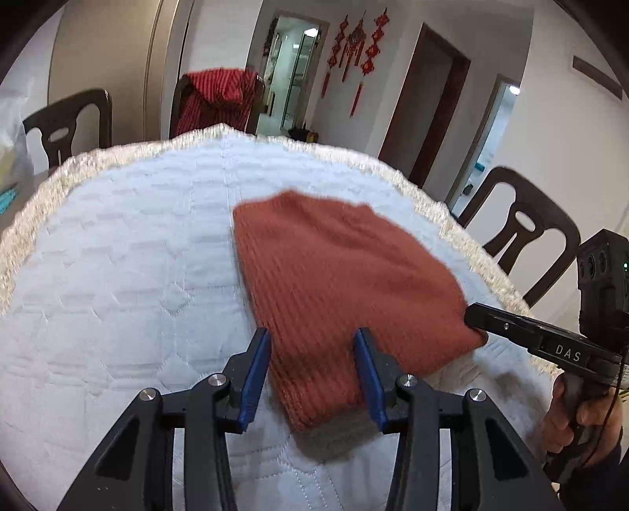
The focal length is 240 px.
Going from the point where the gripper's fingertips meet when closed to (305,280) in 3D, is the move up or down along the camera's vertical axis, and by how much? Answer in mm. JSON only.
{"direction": "up", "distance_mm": 29}

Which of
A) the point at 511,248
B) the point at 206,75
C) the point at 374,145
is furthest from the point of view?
the point at 374,145

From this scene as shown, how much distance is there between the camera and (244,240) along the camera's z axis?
0.599 ft

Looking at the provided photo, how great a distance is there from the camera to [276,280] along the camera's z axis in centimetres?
15.3

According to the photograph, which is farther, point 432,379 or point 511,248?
point 511,248

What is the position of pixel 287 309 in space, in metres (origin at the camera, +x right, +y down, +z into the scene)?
(-0.013, 0.022, 0.138)

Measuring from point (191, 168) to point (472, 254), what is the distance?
45.0 centimetres

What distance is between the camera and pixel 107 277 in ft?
0.49

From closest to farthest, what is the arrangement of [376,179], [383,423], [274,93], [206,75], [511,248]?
[383,423] → [376,179] → [511,248] → [206,75] → [274,93]

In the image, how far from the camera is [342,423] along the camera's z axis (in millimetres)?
123

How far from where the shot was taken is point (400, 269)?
178 millimetres

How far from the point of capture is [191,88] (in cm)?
67.4

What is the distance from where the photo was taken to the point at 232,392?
7.3cm

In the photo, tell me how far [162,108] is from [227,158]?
74.1 centimetres

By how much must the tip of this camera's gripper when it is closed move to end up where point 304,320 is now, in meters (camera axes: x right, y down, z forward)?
(-0.003, -0.007, 0.003)

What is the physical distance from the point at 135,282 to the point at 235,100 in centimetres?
84.4

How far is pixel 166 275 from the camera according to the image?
0.554 ft

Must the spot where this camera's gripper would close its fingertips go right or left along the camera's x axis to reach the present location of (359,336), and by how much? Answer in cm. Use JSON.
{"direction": "right", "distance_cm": 2.5}

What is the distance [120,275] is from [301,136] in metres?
3.28

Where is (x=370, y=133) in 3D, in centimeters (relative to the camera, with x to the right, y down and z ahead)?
(56.9, -130.3, 198.8)

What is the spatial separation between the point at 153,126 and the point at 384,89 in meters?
1.95

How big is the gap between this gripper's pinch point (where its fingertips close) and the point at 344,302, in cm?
3.0

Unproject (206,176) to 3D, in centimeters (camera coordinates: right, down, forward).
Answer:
(-14.4, -13.1, 29.6)

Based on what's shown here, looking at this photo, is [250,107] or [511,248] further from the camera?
[250,107]

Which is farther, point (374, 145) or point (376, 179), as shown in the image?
point (374, 145)

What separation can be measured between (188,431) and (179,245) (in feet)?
0.59

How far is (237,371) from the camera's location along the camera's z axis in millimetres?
84
